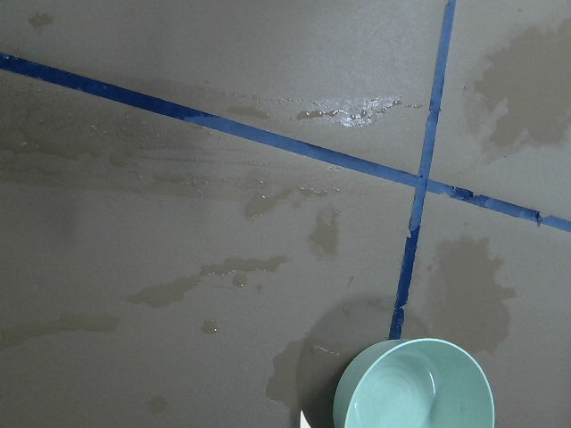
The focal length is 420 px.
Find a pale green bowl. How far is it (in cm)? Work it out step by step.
Pixel: (421, 382)
Opposite edges: (338, 383), (488, 383)
Size in pixels = 488 − 338 = 150 px
Physical size ≈ 10.7 cm
Depth = focal length × physical size ÷ size in pixels = 420 × 10.7 ÷ 150 = 30.0 cm
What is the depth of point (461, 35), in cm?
35.7
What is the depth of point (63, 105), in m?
0.265
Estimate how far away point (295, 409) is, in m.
0.302
